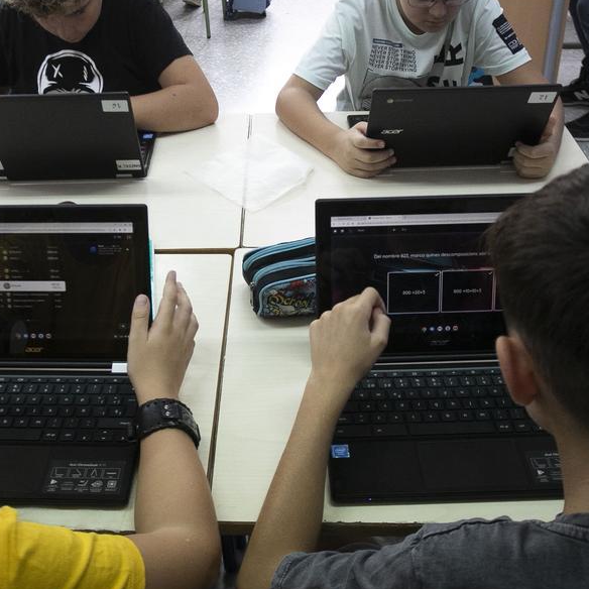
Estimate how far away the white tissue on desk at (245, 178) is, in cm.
162.8
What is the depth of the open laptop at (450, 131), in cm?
143.7
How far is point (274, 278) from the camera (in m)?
1.20
